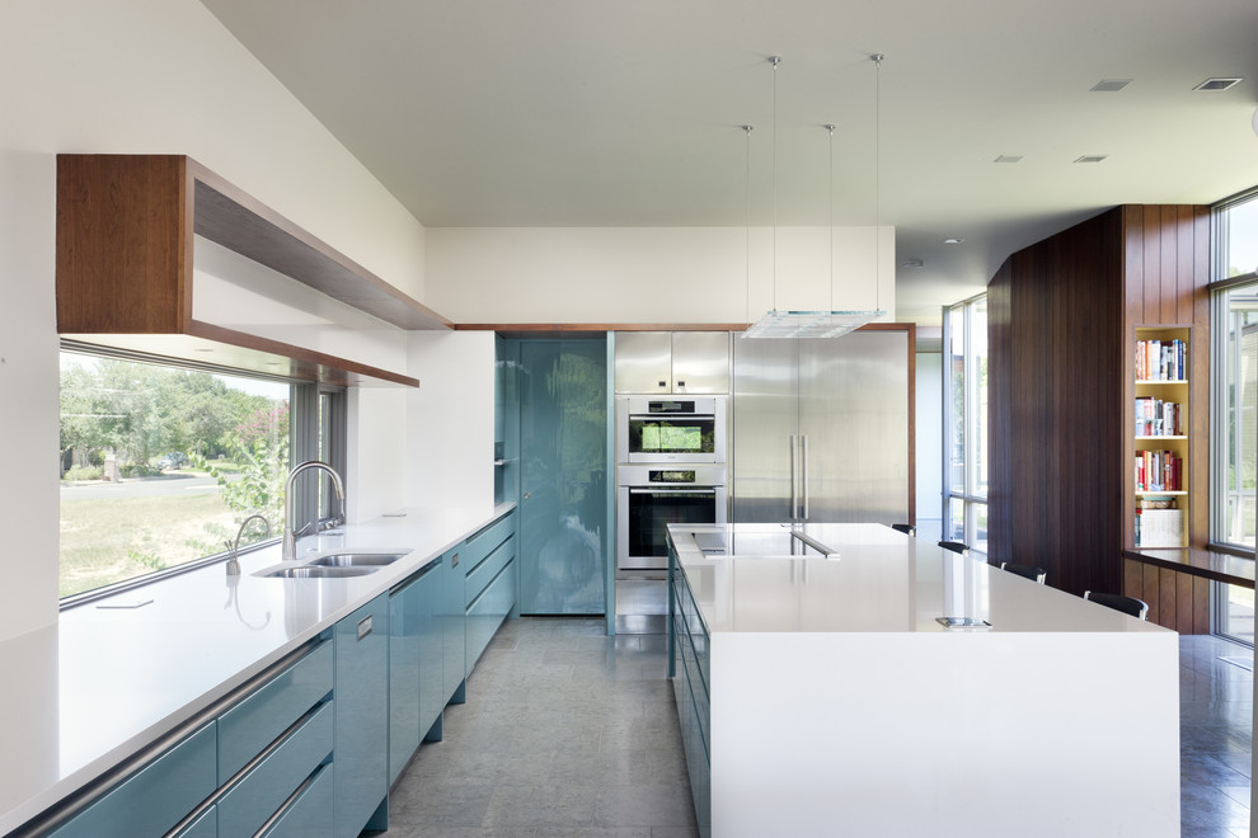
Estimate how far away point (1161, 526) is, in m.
5.098
